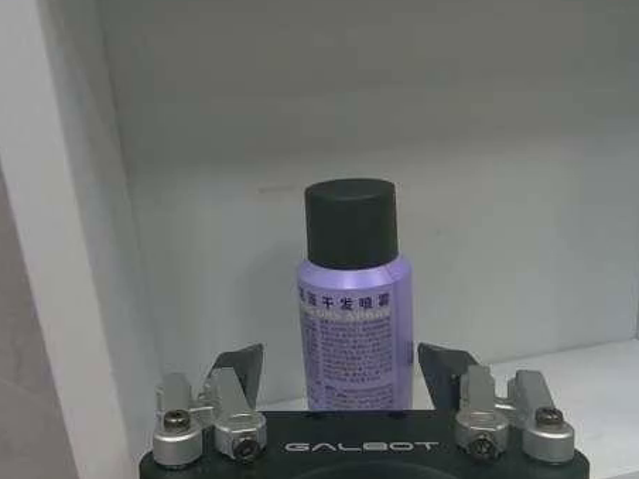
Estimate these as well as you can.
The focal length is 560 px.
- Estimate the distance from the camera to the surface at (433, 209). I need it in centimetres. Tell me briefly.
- Depth: 26.9cm.
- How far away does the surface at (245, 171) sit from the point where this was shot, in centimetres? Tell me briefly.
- 24.7cm, roughly.
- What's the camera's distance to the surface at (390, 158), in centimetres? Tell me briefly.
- 25.8cm, roughly.
